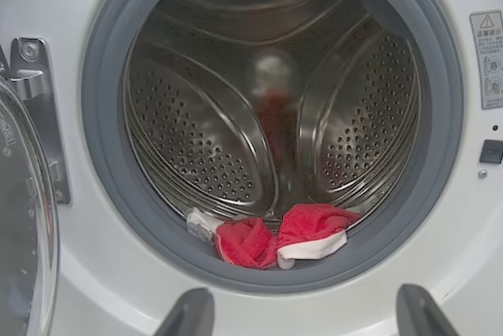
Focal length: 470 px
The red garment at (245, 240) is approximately 6.6 centimetres in width.
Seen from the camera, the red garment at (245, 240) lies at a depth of 51.0 centimetres.
